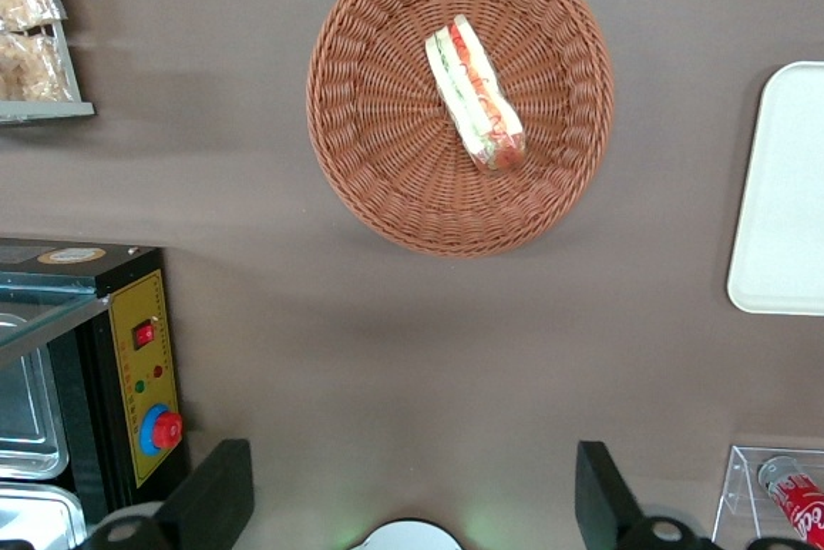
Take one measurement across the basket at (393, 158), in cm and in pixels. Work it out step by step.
Real size ≈ 28.9 cm
Edge pixels: (308, 96), (612, 96)
Apparent size = 612 - 308 = 304 px
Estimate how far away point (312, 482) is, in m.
0.738
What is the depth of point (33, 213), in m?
0.645
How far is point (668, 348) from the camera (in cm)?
65.0
